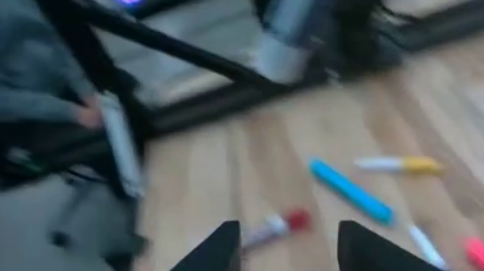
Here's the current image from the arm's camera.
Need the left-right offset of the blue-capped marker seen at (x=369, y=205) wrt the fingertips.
About 0.116 m right, I think.

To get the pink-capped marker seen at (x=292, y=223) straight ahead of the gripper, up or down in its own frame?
The gripper should go down.

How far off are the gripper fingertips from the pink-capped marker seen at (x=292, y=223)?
My estimate: 0.357 m.

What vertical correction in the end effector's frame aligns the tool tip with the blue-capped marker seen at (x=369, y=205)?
Go 0.140 m down.

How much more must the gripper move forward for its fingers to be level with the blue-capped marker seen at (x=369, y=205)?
0.298 m in the pointing direction.

